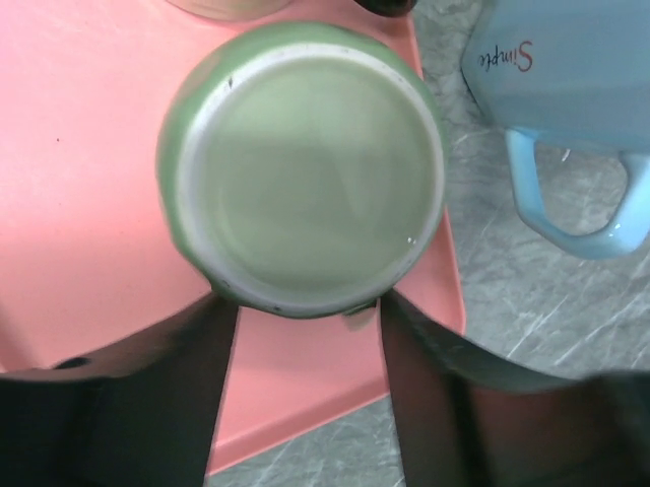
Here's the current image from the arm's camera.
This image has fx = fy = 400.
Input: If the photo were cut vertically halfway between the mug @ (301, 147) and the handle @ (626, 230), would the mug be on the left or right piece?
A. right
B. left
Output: B
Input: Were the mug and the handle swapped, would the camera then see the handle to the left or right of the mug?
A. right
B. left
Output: B
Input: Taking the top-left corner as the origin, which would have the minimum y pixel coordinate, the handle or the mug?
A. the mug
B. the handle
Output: A
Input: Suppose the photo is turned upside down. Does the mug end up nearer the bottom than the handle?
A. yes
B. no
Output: A
